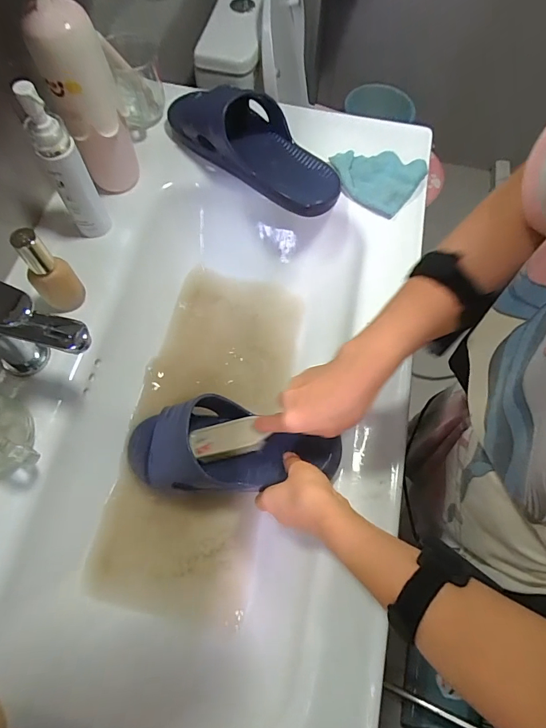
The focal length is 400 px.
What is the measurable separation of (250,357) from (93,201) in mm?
290

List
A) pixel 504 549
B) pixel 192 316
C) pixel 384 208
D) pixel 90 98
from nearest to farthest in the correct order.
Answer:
pixel 504 549 → pixel 90 98 → pixel 384 208 → pixel 192 316

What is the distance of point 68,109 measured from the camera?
464 millimetres

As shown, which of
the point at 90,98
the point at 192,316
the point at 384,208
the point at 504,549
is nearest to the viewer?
the point at 504,549

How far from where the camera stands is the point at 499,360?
1.044 ft

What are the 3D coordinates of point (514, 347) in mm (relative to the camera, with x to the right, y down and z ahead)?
(182, -11, 303)

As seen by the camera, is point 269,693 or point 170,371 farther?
point 170,371

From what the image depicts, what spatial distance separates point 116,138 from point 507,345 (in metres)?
0.495

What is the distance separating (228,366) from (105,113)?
34.1cm

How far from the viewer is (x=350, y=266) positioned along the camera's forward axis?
605mm

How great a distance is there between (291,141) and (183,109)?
6.68 inches

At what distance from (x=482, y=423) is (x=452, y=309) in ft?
0.326

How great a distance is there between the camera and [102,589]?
461mm

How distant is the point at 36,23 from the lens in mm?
403

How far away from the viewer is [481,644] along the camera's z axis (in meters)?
0.233

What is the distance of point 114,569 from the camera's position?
477 mm

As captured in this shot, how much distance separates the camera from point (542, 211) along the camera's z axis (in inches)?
10.94

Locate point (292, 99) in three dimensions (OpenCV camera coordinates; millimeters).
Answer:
(61, -834, 1318)

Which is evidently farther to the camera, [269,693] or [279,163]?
[279,163]

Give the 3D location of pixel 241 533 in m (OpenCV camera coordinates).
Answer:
(-0.040, 0.213, 0.492)

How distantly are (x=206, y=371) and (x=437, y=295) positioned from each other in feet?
1.184

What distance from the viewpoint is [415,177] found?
584 mm
